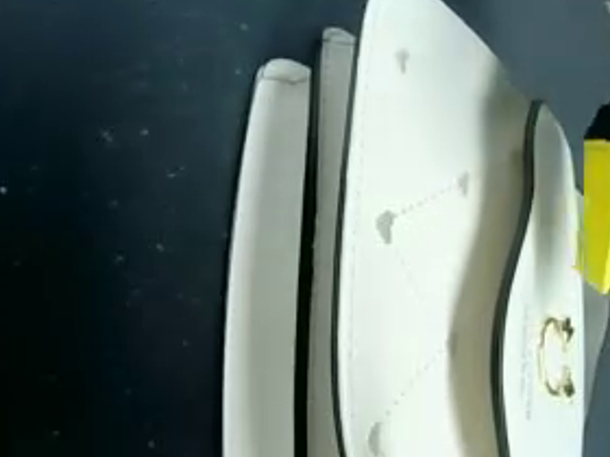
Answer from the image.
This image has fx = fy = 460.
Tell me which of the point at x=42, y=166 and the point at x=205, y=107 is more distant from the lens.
point at x=205, y=107
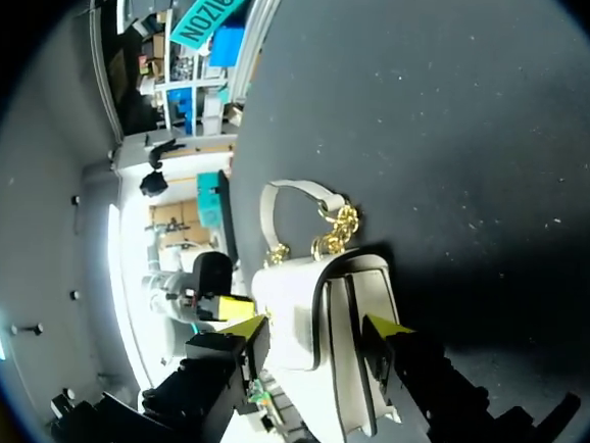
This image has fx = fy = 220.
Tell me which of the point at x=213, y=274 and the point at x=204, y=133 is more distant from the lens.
point at x=204, y=133
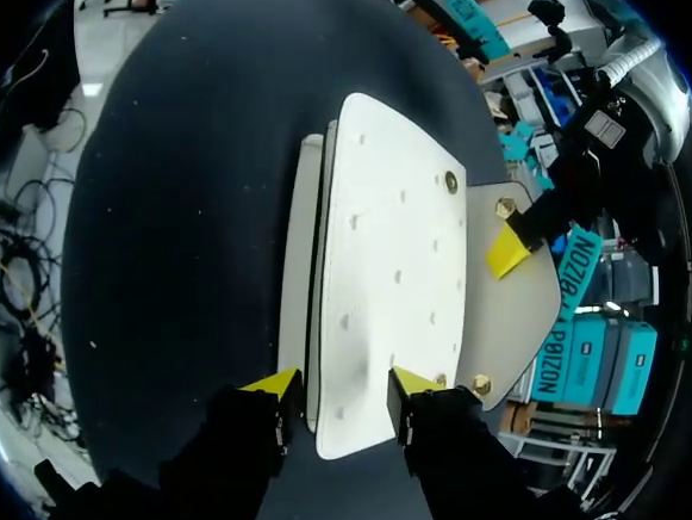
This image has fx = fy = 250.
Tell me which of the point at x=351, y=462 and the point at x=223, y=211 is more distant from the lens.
point at x=351, y=462
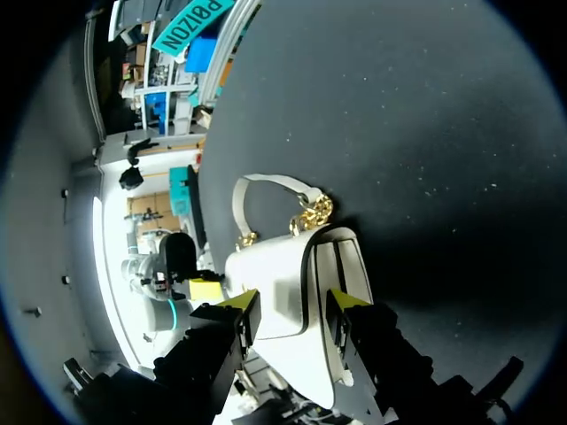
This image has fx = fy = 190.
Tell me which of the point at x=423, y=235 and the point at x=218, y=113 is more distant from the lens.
point at x=218, y=113
